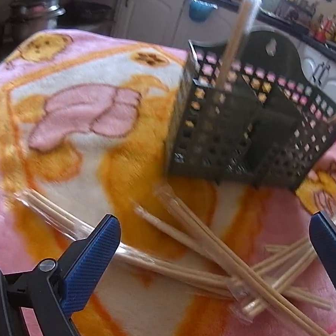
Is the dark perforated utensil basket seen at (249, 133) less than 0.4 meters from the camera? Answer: yes
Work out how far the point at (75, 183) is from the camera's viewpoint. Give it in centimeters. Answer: 20.8 centimeters
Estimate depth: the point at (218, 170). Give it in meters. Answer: 0.240 meters
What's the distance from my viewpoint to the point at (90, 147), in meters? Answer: 0.244 meters
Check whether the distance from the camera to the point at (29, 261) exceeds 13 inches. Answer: no
